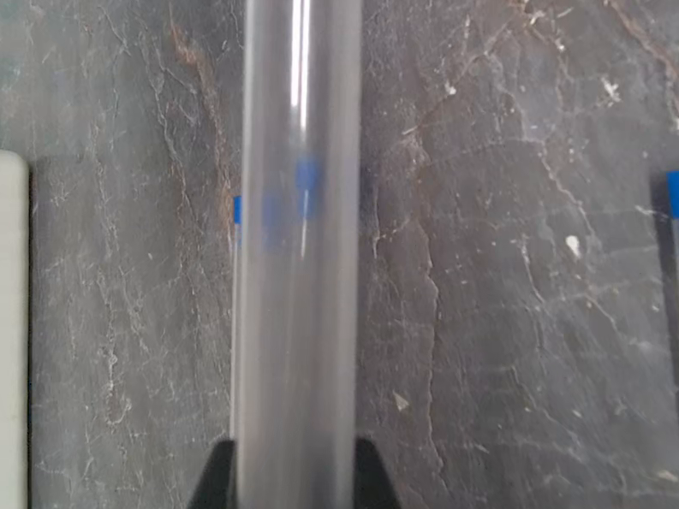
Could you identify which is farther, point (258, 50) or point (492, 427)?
point (492, 427)

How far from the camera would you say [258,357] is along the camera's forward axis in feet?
0.231

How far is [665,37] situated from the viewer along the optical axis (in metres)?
0.146

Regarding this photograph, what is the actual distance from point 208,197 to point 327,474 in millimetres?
206

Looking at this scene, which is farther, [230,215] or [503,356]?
[230,215]

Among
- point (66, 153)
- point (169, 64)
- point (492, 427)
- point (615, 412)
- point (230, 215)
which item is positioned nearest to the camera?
point (615, 412)

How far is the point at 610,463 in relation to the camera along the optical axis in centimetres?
16.4

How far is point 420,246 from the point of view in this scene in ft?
0.637

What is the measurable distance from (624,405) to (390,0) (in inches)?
5.34

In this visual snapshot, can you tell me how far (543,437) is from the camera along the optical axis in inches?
6.85

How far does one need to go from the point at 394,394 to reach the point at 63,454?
248mm

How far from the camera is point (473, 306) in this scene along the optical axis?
184mm

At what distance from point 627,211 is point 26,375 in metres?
0.370

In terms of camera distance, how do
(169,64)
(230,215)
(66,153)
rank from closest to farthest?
(230,215), (169,64), (66,153)

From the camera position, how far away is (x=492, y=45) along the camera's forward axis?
17.4 cm

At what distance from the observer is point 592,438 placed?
0.166 m

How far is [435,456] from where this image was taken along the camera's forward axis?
195 mm

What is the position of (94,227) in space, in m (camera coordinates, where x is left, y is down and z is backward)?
(0.147, -0.016, -0.334)

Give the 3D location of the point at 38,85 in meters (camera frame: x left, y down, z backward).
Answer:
(0.220, -0.115, -0.388)

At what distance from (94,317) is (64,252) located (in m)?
0.054

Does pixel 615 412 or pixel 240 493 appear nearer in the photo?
pixel 240 493

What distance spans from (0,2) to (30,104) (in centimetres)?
12.0

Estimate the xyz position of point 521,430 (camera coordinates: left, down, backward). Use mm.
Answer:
(-50, 45, -178)
